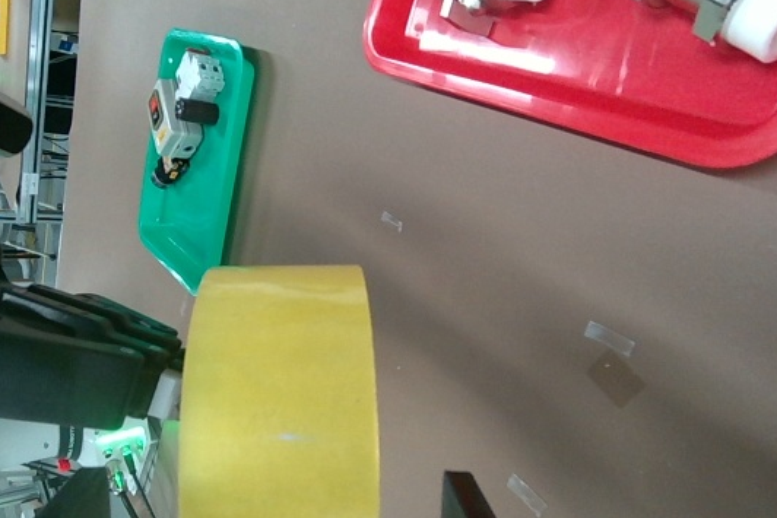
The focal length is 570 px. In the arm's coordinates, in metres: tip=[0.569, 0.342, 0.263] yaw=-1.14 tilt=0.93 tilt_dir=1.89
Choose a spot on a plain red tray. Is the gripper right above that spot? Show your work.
Plain red tray: at (602, 64)
Where the gripper would land: (336, 468)
Error right in the picture ≈ -0.037 m (as if seen from straight overhead; perspective puts the point's pixel right of the landing spot)
Error up in the picture ≈ 0.187 m
Picture right, in the arm's axes = (cos(yaw), sin(yaw)) = (cos(-1.14), sin(-1.14)) = (0.418, -0.909)
Picture up, in the arm's axes = (-sin(yaw), cos(yaw)) = (0.909, 0.418)
Move = error right · picture right + error up · picture up = -0.037 · (0.418, -0.909) + 0.187 · (0.909, 0.418) = (0.155, 0.112) m
New position = tip + move = (0.569, 0.342) + (0.155, 0.112) = (0.724, 0.454) m
Length of the move = √(0.155² + 0.112²) = 0.191 m
Lined up (within 0.02 m)? 0.191 ≥ 0.02, so no
